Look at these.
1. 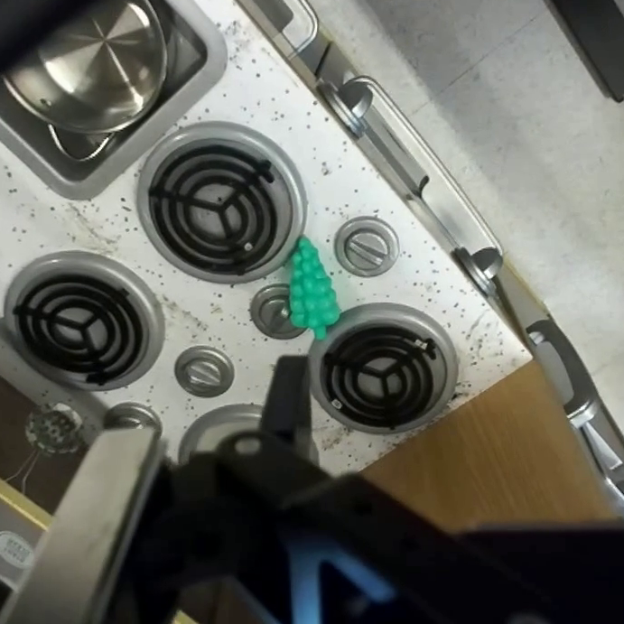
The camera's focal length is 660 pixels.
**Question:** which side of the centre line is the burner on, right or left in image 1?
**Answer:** Left.

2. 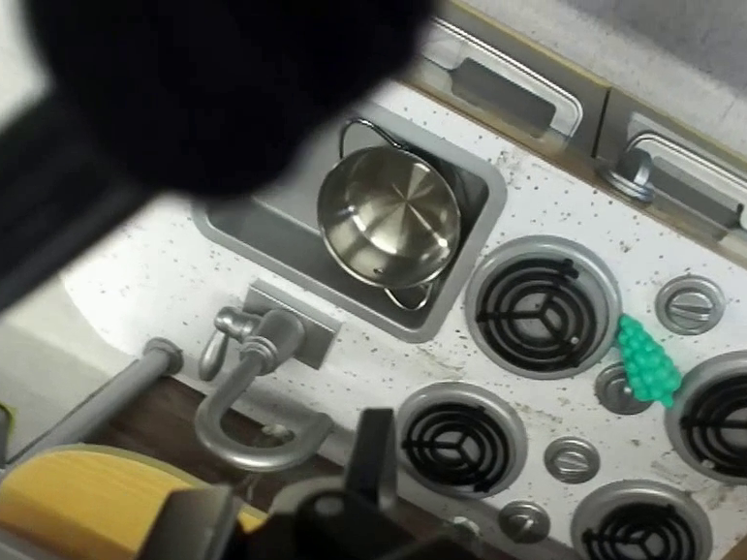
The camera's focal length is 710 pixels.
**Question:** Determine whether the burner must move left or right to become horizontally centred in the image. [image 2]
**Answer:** Left.

